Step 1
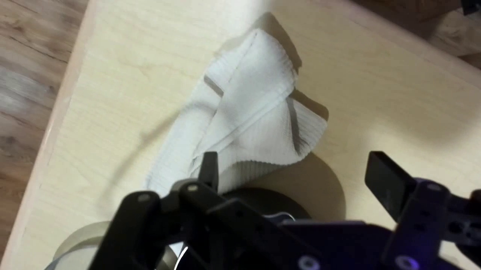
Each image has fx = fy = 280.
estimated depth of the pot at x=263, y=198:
37.8 cm.
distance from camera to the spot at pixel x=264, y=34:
34.8 cm.
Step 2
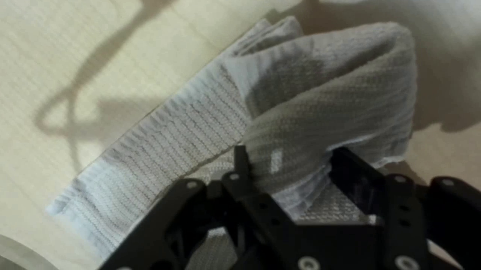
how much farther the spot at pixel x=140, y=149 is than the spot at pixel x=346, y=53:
4.4 cm.
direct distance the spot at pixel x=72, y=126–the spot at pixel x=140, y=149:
5.2 cm.
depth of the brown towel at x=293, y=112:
13.9 cm.
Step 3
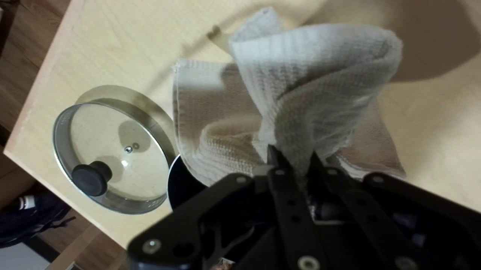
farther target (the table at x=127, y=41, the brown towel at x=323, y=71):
The table.
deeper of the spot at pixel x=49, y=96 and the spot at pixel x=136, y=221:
The spot at pixel x=136, y=221.
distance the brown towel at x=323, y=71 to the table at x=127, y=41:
30.1 cm.
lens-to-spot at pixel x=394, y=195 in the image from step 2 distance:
10.3 cm.
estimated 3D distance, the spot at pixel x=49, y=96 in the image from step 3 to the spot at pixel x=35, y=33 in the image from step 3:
111.1 cm.
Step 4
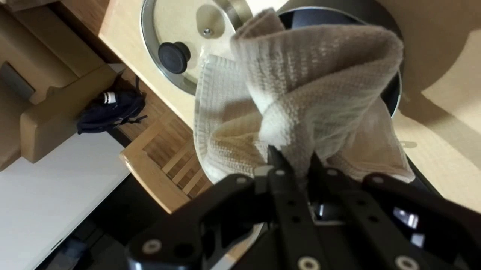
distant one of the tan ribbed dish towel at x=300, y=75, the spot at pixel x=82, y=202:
The spot at pixel x=82, y=202.
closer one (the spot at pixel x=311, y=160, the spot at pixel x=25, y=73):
The spot at pixel x=311, y=160.
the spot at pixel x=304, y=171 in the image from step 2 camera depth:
14.5 cm.
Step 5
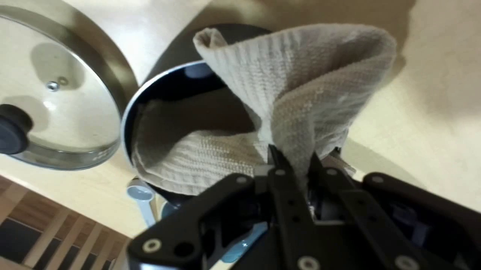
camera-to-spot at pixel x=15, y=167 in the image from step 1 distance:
125.7 cm.
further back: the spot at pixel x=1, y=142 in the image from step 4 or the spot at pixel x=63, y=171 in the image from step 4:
The spot at pixel x=63, y=171 in the image from step 4.
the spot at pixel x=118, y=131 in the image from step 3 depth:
43.0 cm.
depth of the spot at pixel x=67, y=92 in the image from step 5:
31.7 cm.
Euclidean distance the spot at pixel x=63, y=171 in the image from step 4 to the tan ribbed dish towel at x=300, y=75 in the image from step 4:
241.4 cm.
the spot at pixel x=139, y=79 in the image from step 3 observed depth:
38.0 cm.
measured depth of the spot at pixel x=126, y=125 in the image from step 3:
42.0 cm.
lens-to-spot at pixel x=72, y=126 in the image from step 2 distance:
19.1 cm.
